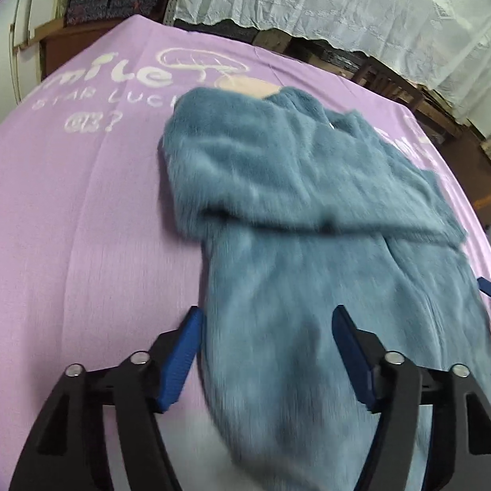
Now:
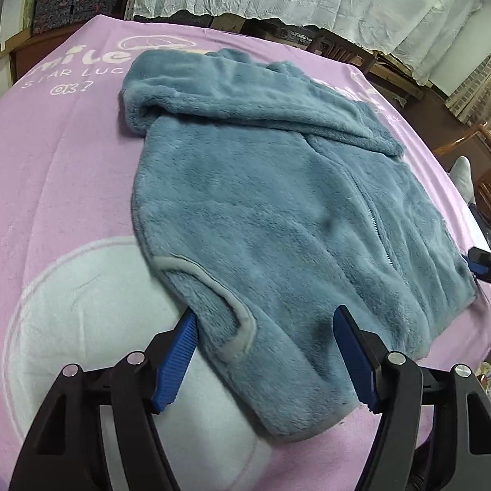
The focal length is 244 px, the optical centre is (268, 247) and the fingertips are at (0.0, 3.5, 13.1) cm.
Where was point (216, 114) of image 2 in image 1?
[303, 228]
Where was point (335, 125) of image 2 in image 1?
[419, 228]
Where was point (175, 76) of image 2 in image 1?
[241, 142]
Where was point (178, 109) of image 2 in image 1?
[257, 222]
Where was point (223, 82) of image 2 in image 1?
[302, 157]
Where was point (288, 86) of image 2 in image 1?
[371, 164]
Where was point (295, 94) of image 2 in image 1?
[379, 178]
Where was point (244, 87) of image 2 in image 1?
[326, 166]
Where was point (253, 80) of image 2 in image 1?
[335, 153]
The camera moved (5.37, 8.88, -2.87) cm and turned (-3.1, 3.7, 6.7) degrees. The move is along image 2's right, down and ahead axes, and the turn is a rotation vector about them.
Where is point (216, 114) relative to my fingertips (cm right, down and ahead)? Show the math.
Same point in image 1: (303, 228)
Lens distortion: too large to triangulate
Depth ≈ 17.8 cm
Right of the camera ≈ -4.4 cm
Down from the camera ≈ -11.1 cm
From the fingertips = (right, down, depth) − fingertips = (-4.4, -11.1, 17.8) − (0.0, 3.5, 13.1) = (-4.4, -14.6, 4.7) cm
Between the fingers? no
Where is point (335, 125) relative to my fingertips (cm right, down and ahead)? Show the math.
Same point in image 1: (419, 228)
Lens distortion: too large to triangulate
Depth ≈ 23.6 cm
Right of the camera ≈ 7.3 cm
Down from the camera ≈ -13.4 cm
From the fingertips = (right, down, depth) − fingertips = (7.3, -13.4, 23.6) − (0.0, 3.5, 13.1) = (7.3, -16.9, 10.5) cm
Between the fingers? no
